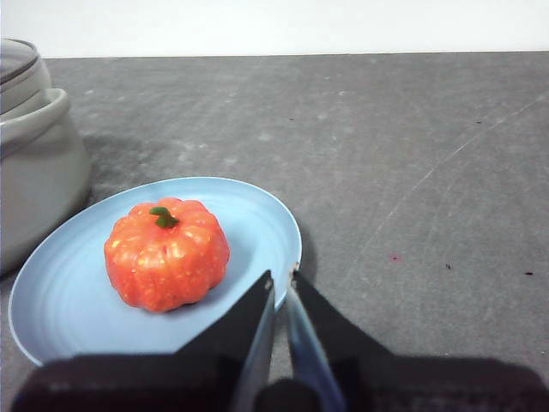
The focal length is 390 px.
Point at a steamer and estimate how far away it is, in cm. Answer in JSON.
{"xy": [34, 163], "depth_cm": 28.1}
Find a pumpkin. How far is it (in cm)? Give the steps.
Position in the image: (168, 254)
Endpoints: (107, 272), (224, 233)
Apparent span = sqrt((224 - 107)^2 + (272 - 233)^2) = 123 px
Actual span ≈ 7.7 cm
Distance from the camera = focal length * actual span / apparent span = 390 * 7.7 / 123 = 24.4 cm
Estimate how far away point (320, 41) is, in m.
0.72
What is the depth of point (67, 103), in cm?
27.8
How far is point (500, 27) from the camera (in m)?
0.65
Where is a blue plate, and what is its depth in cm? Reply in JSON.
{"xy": [59, 291], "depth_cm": 28.1}
